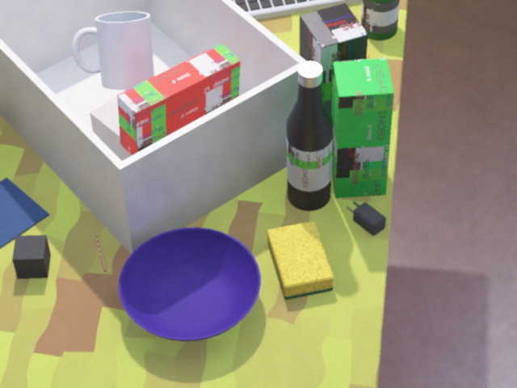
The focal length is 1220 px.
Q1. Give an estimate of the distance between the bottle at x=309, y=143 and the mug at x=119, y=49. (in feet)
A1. 1.0 feet

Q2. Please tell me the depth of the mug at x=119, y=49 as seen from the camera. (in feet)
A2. The mug at x=119, y=49 sits about 5.5 feet away.

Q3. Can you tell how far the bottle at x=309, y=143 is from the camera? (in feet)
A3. The camera is 5.1 feet from the bottle at x=309, y=143.

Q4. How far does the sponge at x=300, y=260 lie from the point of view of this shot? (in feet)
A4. Somewhere near 5.1 feet.

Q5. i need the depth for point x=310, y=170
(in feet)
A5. Approximately 5.2 feet.

